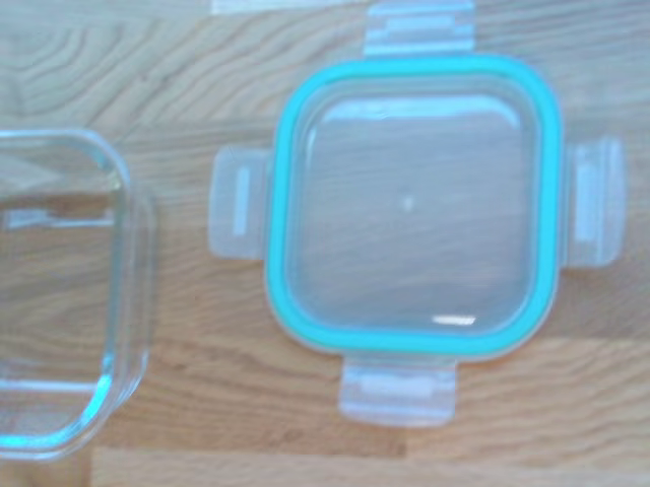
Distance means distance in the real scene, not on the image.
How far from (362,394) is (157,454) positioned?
101mm

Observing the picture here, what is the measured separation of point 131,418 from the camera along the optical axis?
0.956 feet

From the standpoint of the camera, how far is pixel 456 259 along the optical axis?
0.889 feet

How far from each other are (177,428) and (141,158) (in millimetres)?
132

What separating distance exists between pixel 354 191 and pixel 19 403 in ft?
0.64

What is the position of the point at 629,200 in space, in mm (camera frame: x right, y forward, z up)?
(126, 262, 20)

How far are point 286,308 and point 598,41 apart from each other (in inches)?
7.16

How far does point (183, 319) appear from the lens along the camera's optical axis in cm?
29.1

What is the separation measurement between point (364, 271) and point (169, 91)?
133 mm

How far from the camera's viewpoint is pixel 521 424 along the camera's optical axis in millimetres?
261

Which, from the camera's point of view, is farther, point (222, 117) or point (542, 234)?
point (222, 117)

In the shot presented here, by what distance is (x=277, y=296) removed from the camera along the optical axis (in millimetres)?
275

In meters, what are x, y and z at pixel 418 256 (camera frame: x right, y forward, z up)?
(0.039, 0.274, -0.004)

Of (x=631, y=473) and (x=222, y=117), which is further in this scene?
(x=222, y=117)

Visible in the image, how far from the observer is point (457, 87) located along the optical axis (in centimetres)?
27.8

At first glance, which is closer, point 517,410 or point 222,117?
point 517,410

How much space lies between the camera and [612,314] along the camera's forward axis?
25.9 cm

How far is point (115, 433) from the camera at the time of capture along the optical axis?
0.29 m

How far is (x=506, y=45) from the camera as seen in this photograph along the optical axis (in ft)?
0.91

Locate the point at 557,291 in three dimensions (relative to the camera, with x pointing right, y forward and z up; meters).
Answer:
(0.096, 0.264, -0.019)

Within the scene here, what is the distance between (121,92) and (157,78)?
0.067ft
